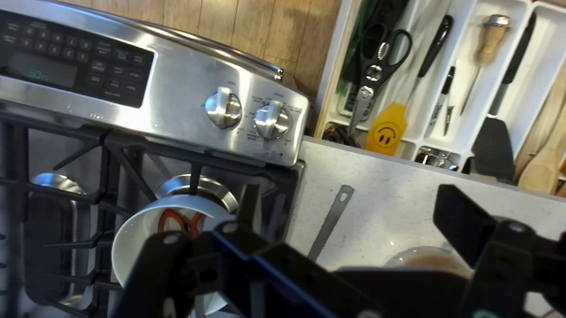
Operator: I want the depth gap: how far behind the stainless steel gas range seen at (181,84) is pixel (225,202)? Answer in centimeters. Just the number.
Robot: 7.5
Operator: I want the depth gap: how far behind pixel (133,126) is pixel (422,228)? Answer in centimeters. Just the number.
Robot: 9.0
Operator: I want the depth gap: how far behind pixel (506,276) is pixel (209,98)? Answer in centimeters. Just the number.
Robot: 37.5
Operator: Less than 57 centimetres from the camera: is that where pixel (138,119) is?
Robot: yes
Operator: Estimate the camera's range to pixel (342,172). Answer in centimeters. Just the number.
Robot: 51.4
